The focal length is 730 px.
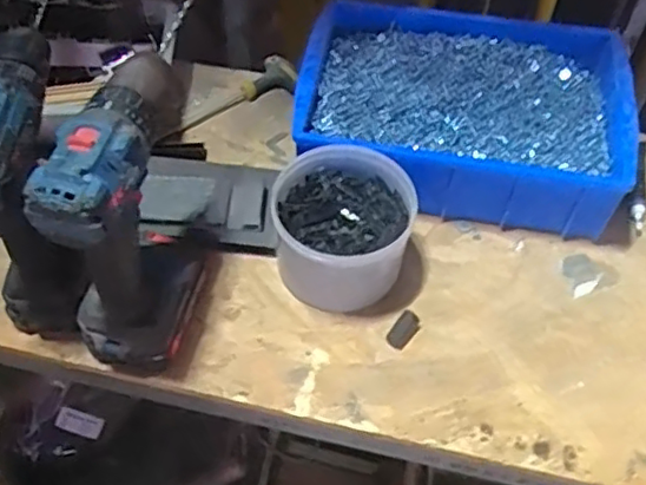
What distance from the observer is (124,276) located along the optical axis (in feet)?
1.841

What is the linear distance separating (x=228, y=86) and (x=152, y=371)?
331 mm

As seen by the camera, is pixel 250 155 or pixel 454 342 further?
pixel 250 155

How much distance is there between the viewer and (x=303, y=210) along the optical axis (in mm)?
608

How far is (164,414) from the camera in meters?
1.081

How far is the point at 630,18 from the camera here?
102.2 centimetres

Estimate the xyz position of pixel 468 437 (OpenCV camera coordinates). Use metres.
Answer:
(0.111, 0.149, 0.568)

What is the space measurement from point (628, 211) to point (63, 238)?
1.643 feet

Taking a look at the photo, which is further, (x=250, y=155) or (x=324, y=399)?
(x=250, y=155)

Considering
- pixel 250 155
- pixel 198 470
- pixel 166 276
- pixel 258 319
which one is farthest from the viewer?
pixel 198 470

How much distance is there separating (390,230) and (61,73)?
1.230 ft

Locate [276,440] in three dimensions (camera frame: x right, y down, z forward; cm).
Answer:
(-7.2, 30.1, 110.8)

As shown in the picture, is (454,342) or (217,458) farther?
(217,458)

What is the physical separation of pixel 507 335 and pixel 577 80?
269 mm

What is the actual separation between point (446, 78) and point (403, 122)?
74 mm

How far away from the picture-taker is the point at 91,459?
1.077 meters

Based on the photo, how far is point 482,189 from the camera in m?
0.636

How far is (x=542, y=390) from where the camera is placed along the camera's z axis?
594 millimetres

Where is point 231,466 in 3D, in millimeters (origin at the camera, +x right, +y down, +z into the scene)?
(-140, 341, 1106)

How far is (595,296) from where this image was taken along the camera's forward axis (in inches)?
25.28

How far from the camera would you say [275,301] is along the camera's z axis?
0.628 meters

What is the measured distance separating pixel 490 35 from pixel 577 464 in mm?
411

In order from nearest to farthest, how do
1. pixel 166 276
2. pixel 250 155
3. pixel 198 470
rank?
1. pixel 166 276
2. pixel 250 155
3. pixel 198 470
